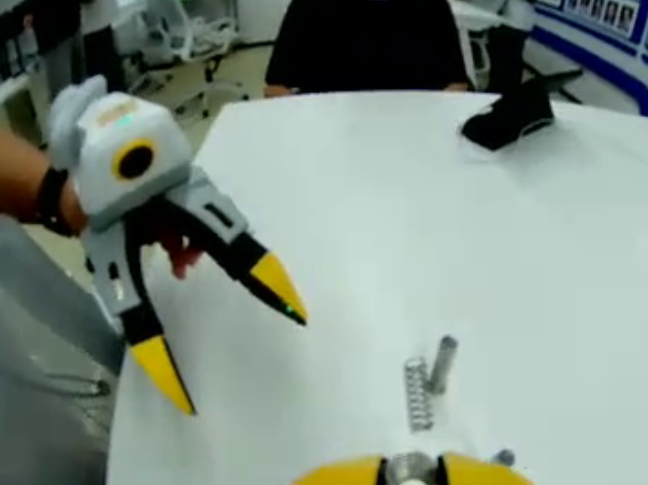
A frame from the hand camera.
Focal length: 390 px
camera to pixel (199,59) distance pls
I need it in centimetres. 233.3
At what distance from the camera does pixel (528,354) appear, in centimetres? 25.9
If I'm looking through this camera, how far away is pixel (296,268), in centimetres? 35.1
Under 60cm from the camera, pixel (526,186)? yes
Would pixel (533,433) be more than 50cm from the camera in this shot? no
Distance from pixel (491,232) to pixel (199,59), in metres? 2.554
